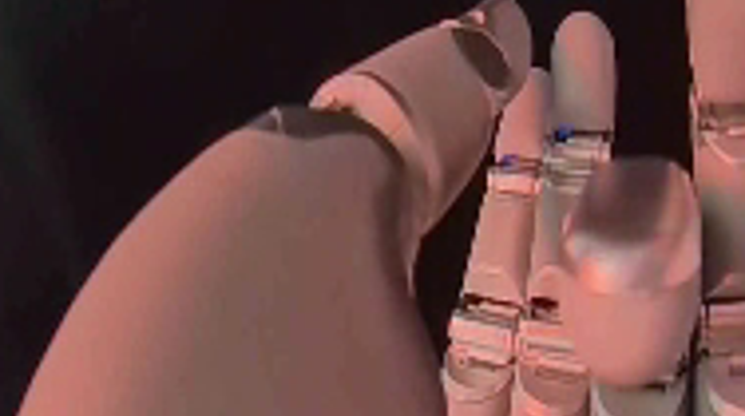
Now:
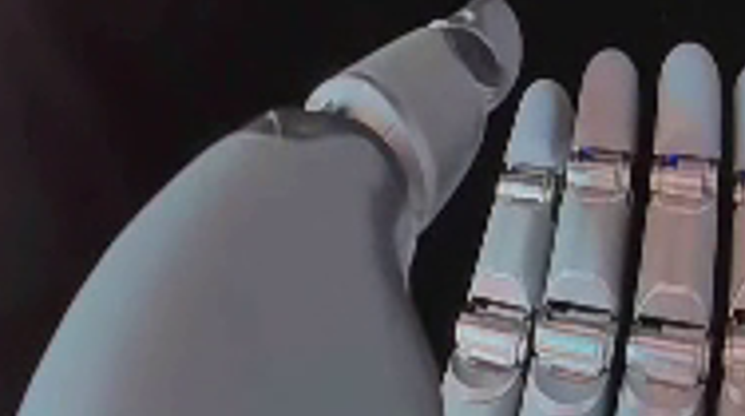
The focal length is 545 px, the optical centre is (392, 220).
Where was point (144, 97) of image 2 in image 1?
[101, 156]
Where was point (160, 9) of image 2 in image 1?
[127, 73]
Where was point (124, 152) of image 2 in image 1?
[75, 206]
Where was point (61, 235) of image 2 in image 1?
[2, 273]
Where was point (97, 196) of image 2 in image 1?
[42, 243]
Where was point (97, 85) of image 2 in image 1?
[56, 132]
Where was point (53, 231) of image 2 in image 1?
out of view
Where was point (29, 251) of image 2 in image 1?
out of view
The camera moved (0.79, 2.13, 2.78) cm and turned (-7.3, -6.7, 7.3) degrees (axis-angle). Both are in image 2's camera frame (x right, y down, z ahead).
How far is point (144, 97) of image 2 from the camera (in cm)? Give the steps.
In image 1: (101, 156)
Lens distortion: too large to triangulate
Estimated depth ≈ 69.6 cm
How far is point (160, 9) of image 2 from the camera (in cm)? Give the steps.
In image 1: (127, 73)
Lens distortion: too large to triangulate
Estimated depth ≈ 70.6 cm
